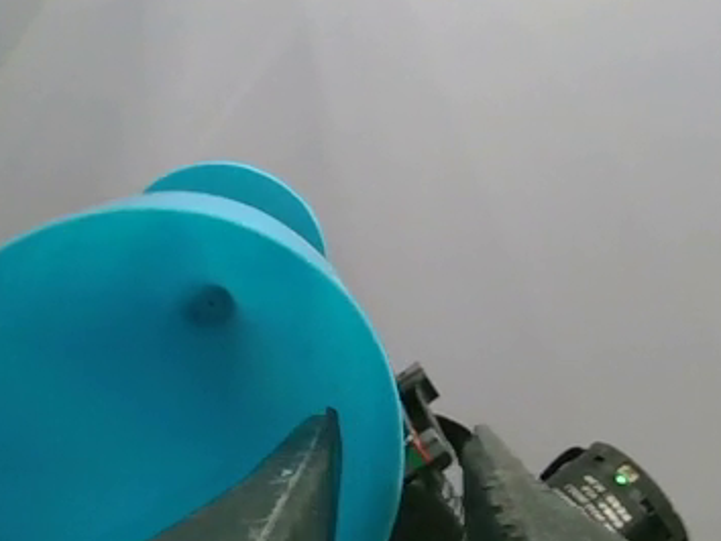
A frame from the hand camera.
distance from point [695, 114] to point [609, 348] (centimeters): 22.6
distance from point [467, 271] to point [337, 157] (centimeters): 16.8
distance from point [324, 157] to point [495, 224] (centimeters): 17.8
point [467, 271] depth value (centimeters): 76.1
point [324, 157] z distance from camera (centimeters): 78.9
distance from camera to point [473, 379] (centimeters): 76.8
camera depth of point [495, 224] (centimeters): 75.3
